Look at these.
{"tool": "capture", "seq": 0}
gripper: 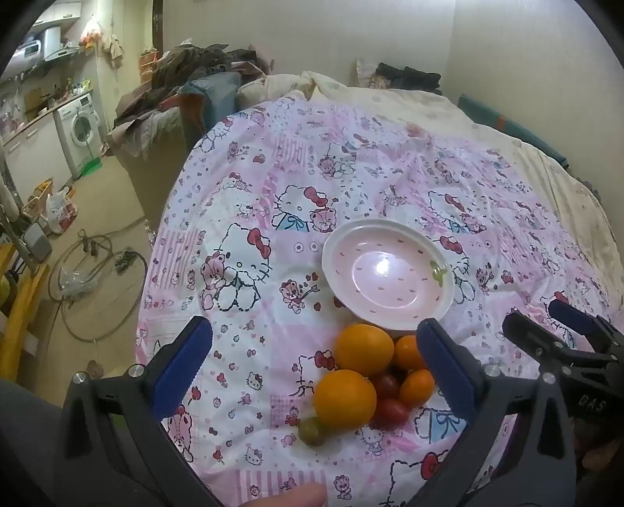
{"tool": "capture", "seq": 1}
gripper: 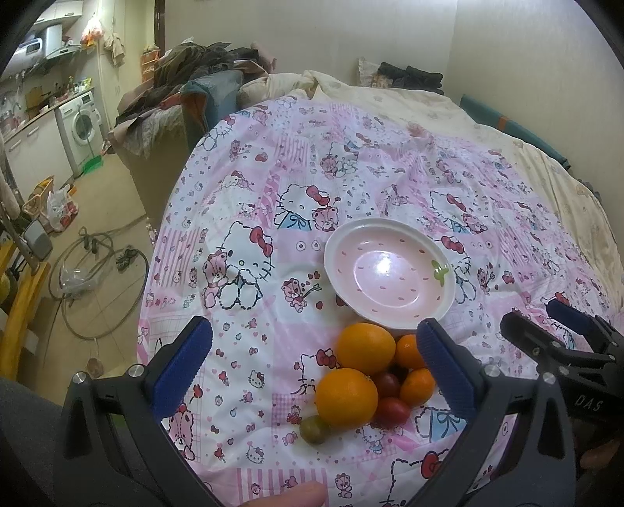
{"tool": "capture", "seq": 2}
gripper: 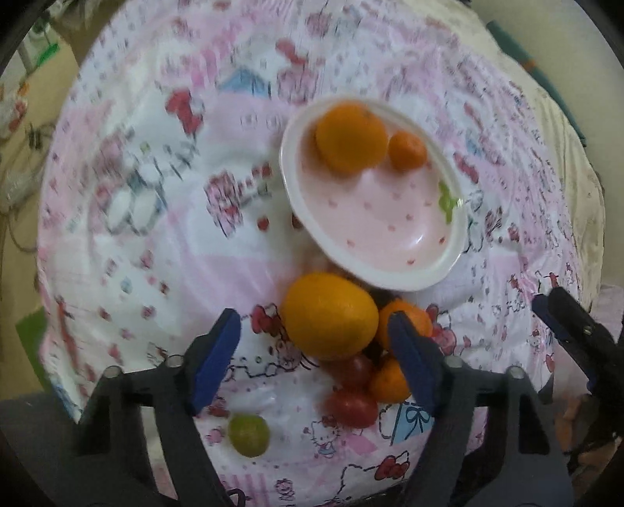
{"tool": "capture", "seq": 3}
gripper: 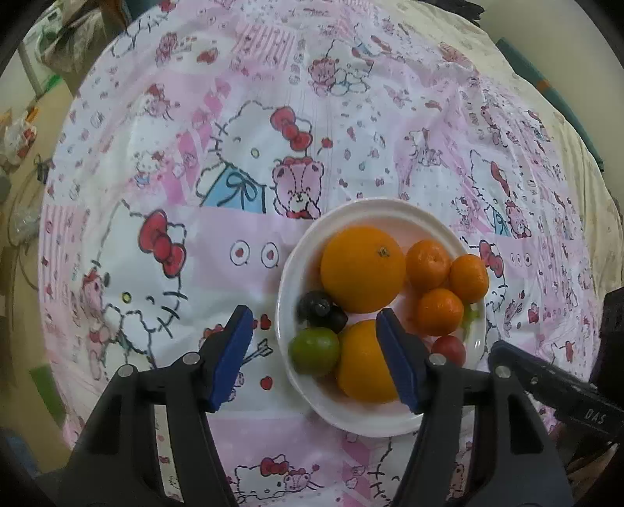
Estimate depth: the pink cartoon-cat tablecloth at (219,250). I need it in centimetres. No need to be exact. The depth of the pink cartoon-cat tablecloth at (219,250) is 16 cm.
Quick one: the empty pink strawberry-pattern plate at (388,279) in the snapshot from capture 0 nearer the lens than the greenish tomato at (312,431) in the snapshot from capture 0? No
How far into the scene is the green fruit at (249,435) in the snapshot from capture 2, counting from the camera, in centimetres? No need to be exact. The z-distance from the camera to the green fruit at (249,435) in the snapshot from capture 2 is 12 cm.
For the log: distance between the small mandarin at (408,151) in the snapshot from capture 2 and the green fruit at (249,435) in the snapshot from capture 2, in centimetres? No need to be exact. Going straight from the small mandarin at (408,151) in the snapshot from capture 2 to the green fruit at (249,435) in the snapshot from capture 2 covers 27 cm.
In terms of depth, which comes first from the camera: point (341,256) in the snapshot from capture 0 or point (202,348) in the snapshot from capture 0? Between point (202,348) in the snapshot from capture 0 and point (341,256) in the snapshot from capture 0, the nearer to the camera turns out to be point (202,348) in the snapshot from capture 0.
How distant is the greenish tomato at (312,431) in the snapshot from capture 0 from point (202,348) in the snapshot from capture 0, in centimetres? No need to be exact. In the real scene, point (202,348) in the snapshot from capture 0 and the greenish tomato at (312,431) in the snapshot from capture 0 are separated by 15 cm, point to point.
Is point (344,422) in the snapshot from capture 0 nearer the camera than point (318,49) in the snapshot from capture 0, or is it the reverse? Between point (344,422) in the snapshot from capture 0 and point (318,49) in the snapshot from capture 0, the one closer to the camera is point (344,422) in the snapshot from capture 0.
